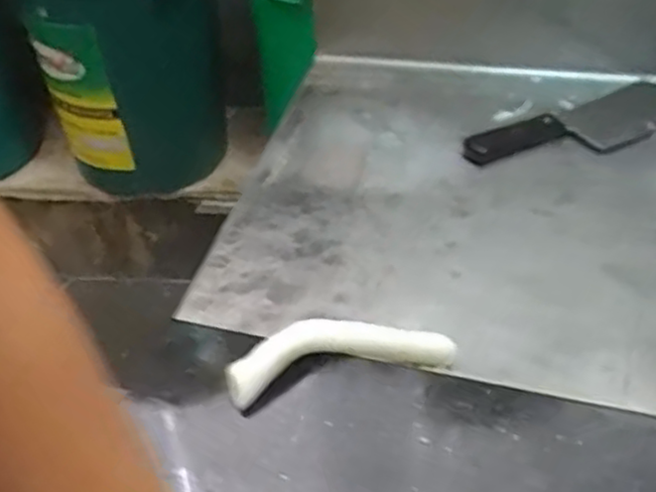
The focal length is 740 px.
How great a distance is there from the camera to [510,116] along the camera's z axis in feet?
2.889

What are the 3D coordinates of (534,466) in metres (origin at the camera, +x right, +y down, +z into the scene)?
(0.137, 0.147, 0.503)

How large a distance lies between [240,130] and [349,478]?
1535 millimetres

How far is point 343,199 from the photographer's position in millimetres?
763

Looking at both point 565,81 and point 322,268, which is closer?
point 322,268

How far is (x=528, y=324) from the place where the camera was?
2.068 ft

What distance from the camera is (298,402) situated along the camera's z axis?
539 millimetres

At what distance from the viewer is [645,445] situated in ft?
1.684

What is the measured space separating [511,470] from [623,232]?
315 millimetres

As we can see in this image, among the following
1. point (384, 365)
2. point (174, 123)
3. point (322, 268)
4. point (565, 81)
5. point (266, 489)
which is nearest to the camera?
point (266, 489)

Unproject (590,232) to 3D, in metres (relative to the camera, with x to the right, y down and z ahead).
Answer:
(0.246, -0.013, 0.713)

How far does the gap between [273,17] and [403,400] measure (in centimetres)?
97.5

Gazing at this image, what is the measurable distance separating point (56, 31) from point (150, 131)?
31.0 cm

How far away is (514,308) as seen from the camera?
25.28 inches

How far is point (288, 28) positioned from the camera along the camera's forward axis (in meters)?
1.343

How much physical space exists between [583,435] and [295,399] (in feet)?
0.657

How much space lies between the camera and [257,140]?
1.943m

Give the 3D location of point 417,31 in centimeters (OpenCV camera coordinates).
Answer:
(11.6, -27.9, 97.2)

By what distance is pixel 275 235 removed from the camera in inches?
27.89

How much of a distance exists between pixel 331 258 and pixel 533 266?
181 mm

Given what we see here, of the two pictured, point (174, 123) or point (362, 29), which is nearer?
point (362, 29)

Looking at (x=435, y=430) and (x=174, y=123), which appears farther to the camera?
(x=174, y=123)

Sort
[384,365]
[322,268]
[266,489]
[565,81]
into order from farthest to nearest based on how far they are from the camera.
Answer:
[565,81] → [322,268] → [384,365] → [266,489]
